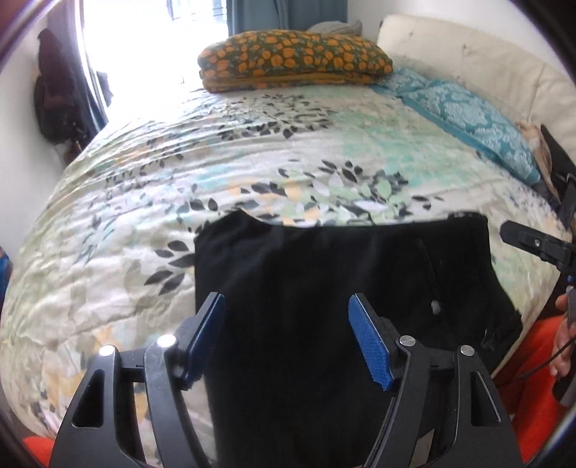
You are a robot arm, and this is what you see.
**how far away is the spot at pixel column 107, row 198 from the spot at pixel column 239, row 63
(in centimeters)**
Best guess: 75.6 cm.

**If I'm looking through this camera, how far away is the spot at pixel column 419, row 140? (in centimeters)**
Maybe 50.3 cm.

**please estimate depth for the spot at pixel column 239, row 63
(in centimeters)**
Approximately 70.5 cm.

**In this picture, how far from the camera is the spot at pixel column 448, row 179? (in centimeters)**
Roughly 37.5 cm.

